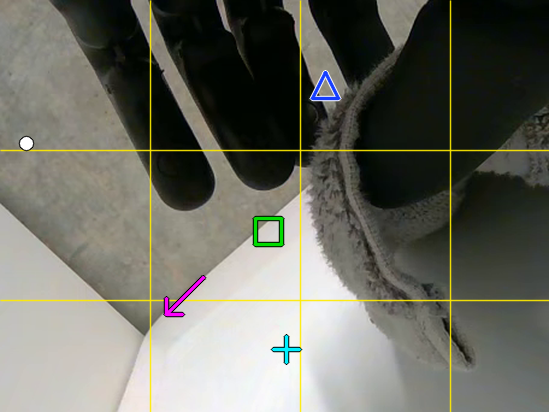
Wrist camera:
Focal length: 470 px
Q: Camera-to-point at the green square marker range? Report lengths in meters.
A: 0.597
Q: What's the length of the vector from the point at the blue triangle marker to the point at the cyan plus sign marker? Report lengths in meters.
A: 0.412
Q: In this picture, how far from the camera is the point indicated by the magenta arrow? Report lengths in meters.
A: 0.636
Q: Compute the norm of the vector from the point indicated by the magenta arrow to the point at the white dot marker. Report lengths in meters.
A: 0.277
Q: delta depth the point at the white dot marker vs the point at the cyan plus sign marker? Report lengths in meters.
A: 0.303
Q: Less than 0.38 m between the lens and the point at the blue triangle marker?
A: No
